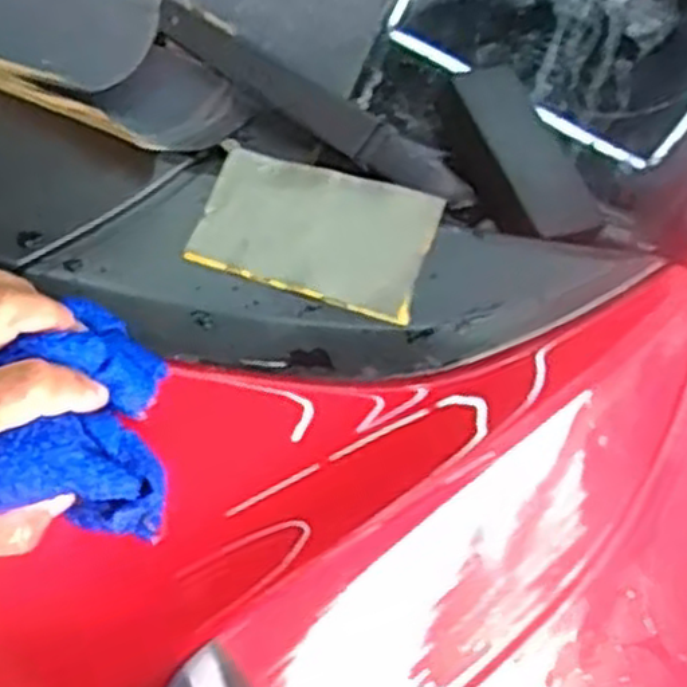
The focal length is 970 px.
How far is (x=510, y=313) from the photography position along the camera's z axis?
1.586ft

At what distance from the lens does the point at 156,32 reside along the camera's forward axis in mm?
585

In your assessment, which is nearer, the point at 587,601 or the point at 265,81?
the point at 587,601

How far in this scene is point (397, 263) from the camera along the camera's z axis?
49.0cm

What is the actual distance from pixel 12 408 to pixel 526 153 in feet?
0.98

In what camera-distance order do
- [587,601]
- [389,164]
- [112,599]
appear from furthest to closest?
[389,164] → [587,601] → [112,599]

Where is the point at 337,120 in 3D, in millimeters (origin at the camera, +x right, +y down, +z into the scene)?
(-5, -126, 555)

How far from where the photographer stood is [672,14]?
57.4cm

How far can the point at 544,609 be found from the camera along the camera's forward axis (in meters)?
0.47

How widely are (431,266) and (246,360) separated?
0.10 m

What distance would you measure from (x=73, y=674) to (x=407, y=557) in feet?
0.52

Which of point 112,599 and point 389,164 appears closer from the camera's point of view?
point 112,599

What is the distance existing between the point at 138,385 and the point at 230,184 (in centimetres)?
12.4

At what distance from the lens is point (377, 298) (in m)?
0.49

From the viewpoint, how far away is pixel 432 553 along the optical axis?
460mm

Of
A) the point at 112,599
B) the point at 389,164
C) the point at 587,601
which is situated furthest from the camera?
the point at 389,164

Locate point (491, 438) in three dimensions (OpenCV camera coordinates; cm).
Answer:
(6.9, 4.6, 47.2)

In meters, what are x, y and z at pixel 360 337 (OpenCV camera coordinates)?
(0.007, -0.002, 0.481)

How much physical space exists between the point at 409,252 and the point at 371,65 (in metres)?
0.15

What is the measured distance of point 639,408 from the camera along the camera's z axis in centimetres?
48.2

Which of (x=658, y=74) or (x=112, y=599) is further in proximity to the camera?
(x=658, y=74)

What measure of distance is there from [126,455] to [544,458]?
0.20 meters

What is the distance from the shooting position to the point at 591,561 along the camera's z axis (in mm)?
480
